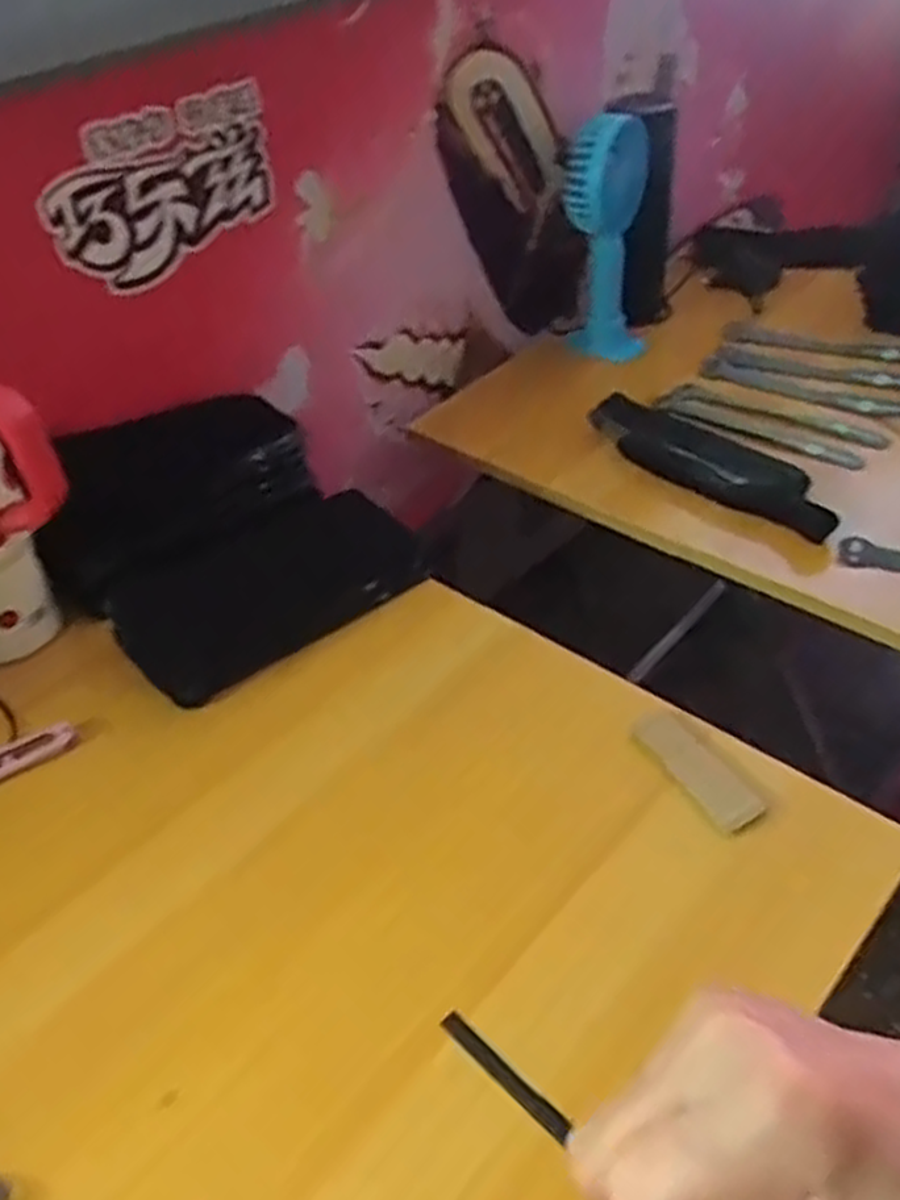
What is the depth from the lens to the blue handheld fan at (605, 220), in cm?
91.0
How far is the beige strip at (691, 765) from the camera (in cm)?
52.2
